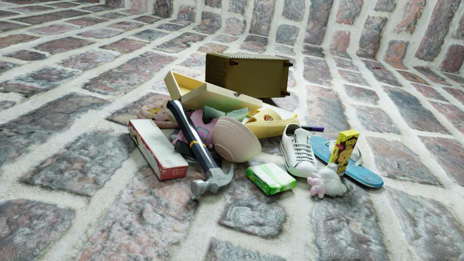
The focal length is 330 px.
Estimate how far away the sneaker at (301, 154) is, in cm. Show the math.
Edge pixels: (289, 123), (304, 177)
Real size across the line of sight ≈ 17.0 cm
Size in pixels = sqrt((304 - 289)^2 + (177 - 123)^2) = 56 px
Depth = focal length * real size / size in pixels = 330 * 17.0 / 56 = 100.2 cm
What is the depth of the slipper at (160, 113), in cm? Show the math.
Edge pixels: (137, 114), (173, 114)
Real size across the line of sight ≈ 11.7 cm
Size in pixels = 173 - 137 = 36 px
Depth = focal length * real size / size in pixels = 330 * 11.7 / 36 = 107.2 cm
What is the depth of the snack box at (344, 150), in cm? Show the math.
Edge pixels: (355, 130), (337, 173)
Real size across the line of sight ≈ 13.3 cm
Size in pixels = sqrt((355 - 337)^2 + (173 - 130)^2) = 47 px
Depth = focal length * real size / size in pixels = 330 * 13.3 / 47 = 93.4 cm
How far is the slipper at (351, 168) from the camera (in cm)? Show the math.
Edge pixels: (310, 137), (379, 187)
Real size across the line of sight ≈ 26.8 cm
Size in pixels = sqrt((379 - 310)^2 + (187 - 137)^2) = 85 px
Depth = focal length * real size / size in pixels = 330 * 26.8 / 85 = 104.0 cm
